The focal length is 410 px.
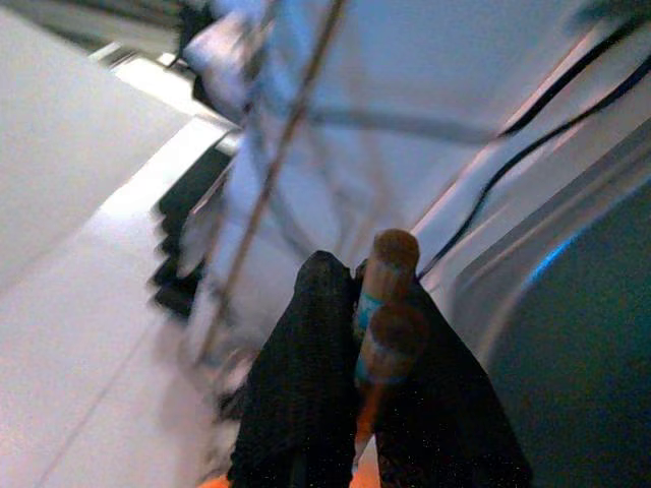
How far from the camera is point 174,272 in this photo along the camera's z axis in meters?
0.787

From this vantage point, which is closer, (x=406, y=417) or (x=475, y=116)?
(x=406, y=417)

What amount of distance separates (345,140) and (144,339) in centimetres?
73.8

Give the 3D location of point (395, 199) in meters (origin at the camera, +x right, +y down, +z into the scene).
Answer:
(0.067, -0.040, 0.407)

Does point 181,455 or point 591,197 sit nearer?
point 591,197

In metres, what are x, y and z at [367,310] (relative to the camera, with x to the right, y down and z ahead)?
(0.007, 0.012, 0.068)

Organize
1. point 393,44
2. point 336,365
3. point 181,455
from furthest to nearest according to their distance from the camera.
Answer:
point 181,455 > point 393,44 > point 336,365

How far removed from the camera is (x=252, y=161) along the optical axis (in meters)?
0.412

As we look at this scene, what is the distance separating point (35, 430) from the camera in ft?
2.462

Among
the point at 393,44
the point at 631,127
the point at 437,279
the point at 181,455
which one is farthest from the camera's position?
the point at 181,455

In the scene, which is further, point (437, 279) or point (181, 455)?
point (181, 455)

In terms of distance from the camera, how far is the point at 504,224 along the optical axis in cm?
33.4

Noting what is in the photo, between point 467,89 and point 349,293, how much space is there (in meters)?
0.271

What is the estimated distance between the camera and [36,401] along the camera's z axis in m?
0.774

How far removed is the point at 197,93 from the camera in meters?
0.456

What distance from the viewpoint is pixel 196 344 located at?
838 millimetres

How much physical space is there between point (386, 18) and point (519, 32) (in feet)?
0.285

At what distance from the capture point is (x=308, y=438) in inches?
2.10

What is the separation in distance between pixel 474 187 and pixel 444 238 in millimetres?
67

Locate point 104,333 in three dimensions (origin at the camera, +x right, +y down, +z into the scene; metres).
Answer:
(-0.477, 0.202, 0.869)

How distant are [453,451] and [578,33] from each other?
28.8 centimetres

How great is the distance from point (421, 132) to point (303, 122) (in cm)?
10.2

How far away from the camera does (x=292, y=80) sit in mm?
332
